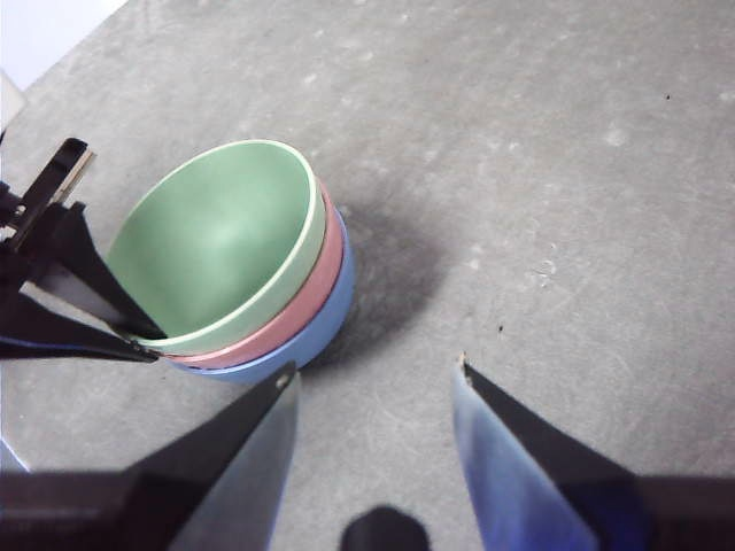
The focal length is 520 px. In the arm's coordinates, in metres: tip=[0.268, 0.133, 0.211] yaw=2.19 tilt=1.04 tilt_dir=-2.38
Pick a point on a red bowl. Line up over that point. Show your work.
Red bowl: pixel (330, 268)
Going straight down, the gripper lands at: (454, 533)
Error right in the picture ≈ -0.054 m
Error up in the picture ≈ 0.126 m
Picture right, in the arm's axes = (cos(yaw), sin(yaw)) = (cos(2.19), sin(2.19)) = (-0.580, 0.814)
Picture up, in the arm's axes = (-sin(yaw), cos(yaw)) = (-0.814, -0.580)
Move = error right * picture right + error up * picture up = -0.054 * (-0.580, 0.814) + 0.126 * (-0.814, -0.580) = (-0.071, -0.117) m
Goal = tip + move = (0.268, 0.133) + (-0.071, -0.117) = (0.197, 0.016) m
Length of the move = sqrt((-0.071)^2 + (-0.117)^2) = 0.137 m
Already lined up (within 0.02 m)? 0.137 >= 0.02, so no
